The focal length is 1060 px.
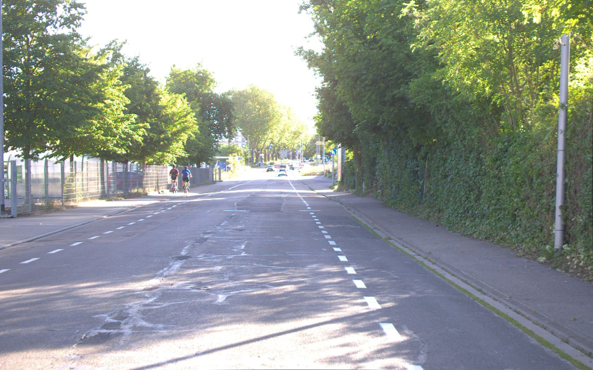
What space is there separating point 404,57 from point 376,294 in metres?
15.2

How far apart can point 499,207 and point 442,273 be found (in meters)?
6.63

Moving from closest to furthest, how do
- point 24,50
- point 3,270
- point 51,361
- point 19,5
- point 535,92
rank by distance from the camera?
point 51,361 → point 3,270 → point 535,92 → point 24,50 → point 19,5

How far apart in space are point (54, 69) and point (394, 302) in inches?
1048

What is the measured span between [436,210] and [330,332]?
68.1ft

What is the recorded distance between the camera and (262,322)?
1023cm

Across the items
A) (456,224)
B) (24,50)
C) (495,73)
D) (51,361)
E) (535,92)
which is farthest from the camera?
(24,50)

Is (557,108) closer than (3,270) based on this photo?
No

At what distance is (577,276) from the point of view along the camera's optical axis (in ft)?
46.2

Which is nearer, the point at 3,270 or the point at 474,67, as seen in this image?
the point at 3,270

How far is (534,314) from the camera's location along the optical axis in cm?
1091

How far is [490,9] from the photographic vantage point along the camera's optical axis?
20.2m

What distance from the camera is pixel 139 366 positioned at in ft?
26.3

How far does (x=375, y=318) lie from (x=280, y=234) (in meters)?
12.6

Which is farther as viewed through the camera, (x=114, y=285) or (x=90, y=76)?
(x=90, y=76)

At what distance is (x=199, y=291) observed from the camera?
41.5 ft

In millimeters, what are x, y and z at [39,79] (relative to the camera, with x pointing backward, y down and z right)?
(-36148, -3465, -8696)

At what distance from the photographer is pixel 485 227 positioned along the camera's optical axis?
22554 millimetres

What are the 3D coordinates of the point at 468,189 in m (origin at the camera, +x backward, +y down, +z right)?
(-25.58, 0.20, 4.20)

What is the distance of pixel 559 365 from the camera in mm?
8316

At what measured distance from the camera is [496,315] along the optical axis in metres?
11.0

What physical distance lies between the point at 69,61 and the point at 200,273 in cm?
2128

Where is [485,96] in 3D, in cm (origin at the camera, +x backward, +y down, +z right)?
(-2240, -178, 405)
